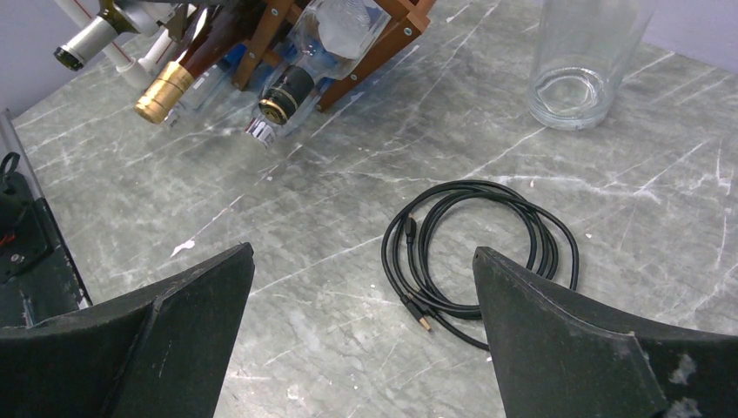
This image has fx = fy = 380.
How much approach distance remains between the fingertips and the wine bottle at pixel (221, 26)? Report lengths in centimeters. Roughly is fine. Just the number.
33

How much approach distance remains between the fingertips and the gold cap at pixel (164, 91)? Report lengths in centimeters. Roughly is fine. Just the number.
26

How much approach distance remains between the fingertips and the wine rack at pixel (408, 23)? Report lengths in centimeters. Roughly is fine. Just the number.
25

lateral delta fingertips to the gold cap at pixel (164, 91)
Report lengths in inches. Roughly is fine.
left 8

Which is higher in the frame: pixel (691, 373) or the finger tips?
The finger tips

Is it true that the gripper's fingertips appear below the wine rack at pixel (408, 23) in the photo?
Yes

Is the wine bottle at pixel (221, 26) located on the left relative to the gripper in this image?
Yes

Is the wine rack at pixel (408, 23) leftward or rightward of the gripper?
right

